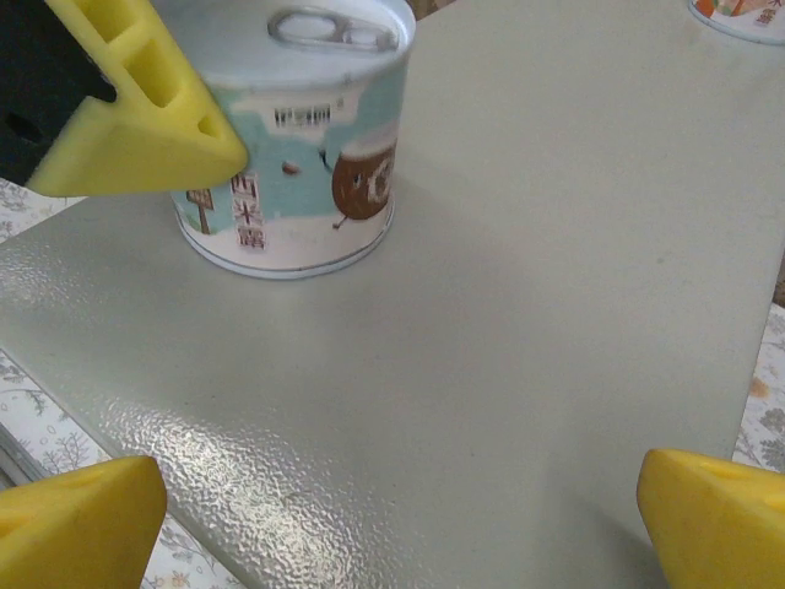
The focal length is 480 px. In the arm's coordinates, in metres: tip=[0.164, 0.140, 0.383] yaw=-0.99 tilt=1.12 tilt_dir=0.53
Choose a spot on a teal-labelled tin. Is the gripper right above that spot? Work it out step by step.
Teal-labelled tin: at (294, 135)
Going straight down, the gripper lands at: (392, 508)
Offset right in the picture ≈ -0.026 m
Offset up in the picture ≈ 0.067 m
Picture right, in the arm's axes = (cos(yaw), sin(yaw)) = (cos(-0.99), sin(-0.99)) = (0.549, -0.836)
Picture up, in the arm's axes = (-sin(yaw), cos(yaw)) = (0.836, 0.549)
Move = offset right × picture right + offset up × picture up = -0.026 × (0.549, -0.836) + 0.067 × (0.836, 0.549) = (0.042, 0.059) m
Goal = tip + move = (0.164, 0.140) + (0.042, 0.059) = (0.206, 0.199) m
Length of the move = √(0.042² + 0.059²) = 0.072 m
Lined up (within 0.02 m)? 0.072 ≥ 0.02, so no
